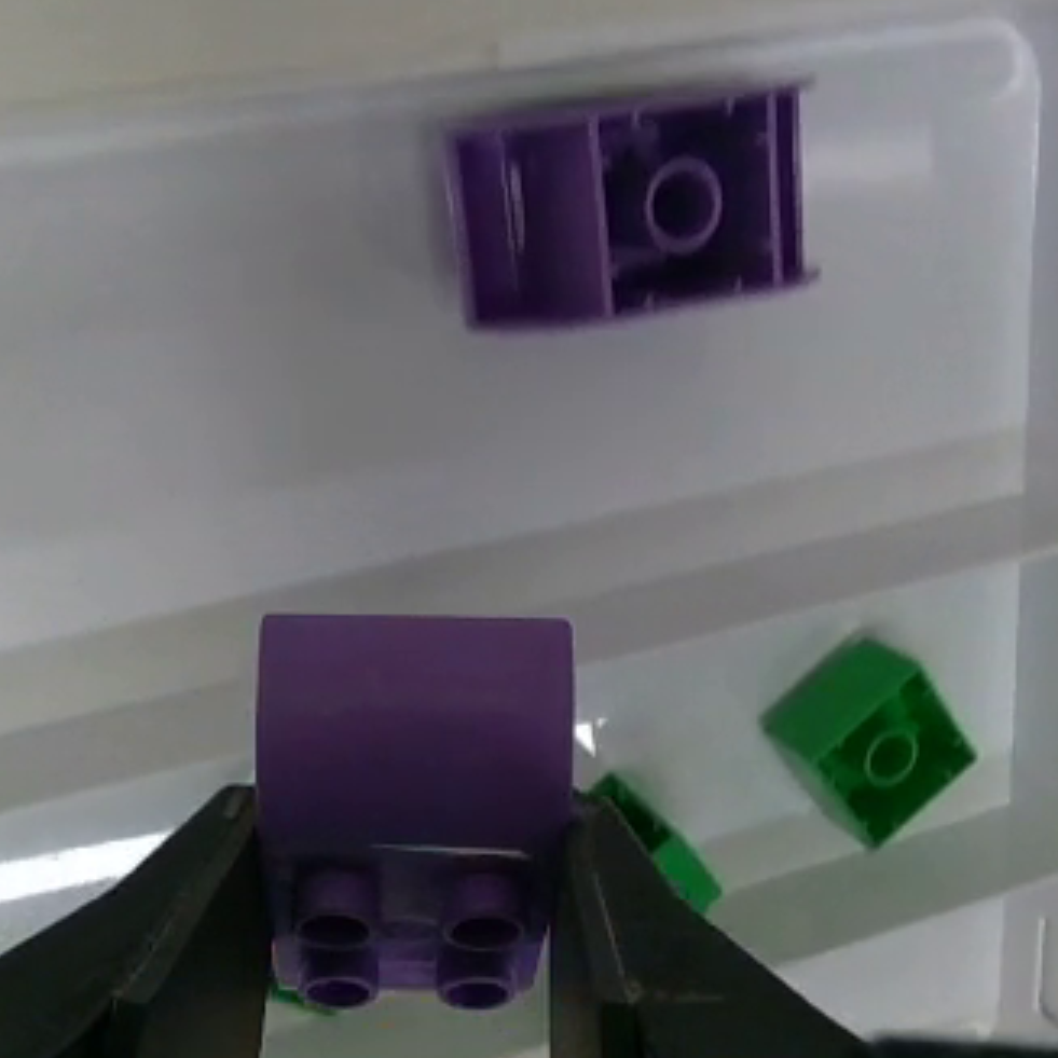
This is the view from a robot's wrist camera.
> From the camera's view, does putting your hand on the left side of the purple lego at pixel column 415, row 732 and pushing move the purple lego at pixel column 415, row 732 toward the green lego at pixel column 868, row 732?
Yes
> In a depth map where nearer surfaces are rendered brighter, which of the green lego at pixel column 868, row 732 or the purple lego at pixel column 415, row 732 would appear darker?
The green lego
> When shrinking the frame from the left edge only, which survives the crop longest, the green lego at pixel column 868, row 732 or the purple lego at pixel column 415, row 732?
The green lego
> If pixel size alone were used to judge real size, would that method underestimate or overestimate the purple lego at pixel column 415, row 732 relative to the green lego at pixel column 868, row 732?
Overestimate
